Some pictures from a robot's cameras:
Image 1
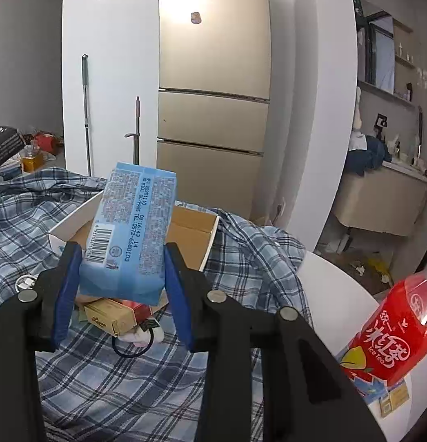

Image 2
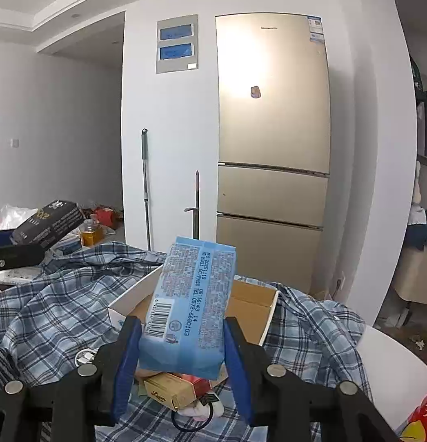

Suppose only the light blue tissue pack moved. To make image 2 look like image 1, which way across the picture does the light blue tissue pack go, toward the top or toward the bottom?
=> toward the top
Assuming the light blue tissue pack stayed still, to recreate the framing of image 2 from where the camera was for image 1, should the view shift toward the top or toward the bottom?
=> toward the top
